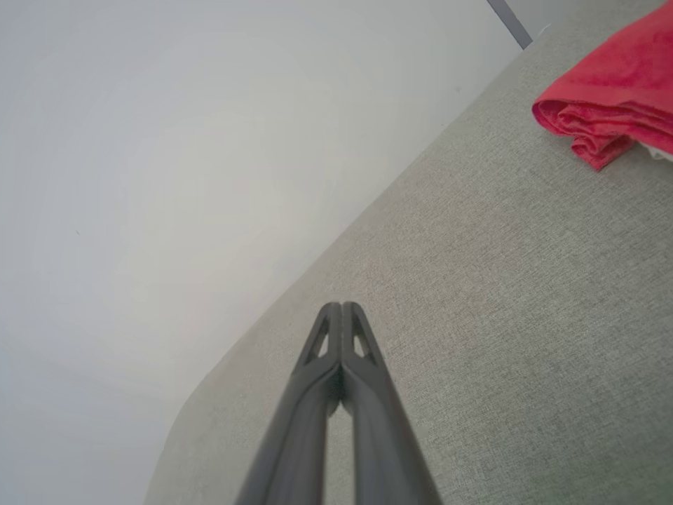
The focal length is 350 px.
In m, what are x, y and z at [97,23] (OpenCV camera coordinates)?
(-0.314, -0.301, 0.463)

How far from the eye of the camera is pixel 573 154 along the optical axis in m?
0.219

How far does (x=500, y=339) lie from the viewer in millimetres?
186

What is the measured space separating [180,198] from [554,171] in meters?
0.520

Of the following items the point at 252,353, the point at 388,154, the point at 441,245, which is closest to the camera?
the point at 441,245

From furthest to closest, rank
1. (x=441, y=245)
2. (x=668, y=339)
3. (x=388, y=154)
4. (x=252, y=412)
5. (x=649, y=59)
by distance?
1. (x=388, y=154)
2. (x=252, y=412)
3. (x=441, y=245)
4. (x=649, y=59)
5. (x=668, y=339)

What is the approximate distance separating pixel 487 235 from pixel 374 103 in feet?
1.359

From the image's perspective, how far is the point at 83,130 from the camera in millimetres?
509

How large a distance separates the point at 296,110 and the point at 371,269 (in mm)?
354

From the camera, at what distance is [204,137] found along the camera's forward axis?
548 mm

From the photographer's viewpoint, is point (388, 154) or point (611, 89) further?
point (388, 154)

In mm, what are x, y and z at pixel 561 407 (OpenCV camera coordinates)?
(101, 69, 147)

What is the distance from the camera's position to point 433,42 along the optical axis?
0.540m

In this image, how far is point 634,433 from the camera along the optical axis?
0.405 ft

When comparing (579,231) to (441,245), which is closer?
(579,231)

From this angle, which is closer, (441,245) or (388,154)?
(441,245)

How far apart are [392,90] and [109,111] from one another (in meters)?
0.424

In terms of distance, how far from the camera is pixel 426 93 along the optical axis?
1.876 feet

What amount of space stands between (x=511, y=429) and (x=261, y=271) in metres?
0.524

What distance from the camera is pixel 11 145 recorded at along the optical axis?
1.634 ft

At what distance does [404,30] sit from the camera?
20.93 inches

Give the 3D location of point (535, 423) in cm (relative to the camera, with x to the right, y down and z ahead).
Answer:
(9.2, 7.9, 15.1)

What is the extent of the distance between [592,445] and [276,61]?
0.588 meters
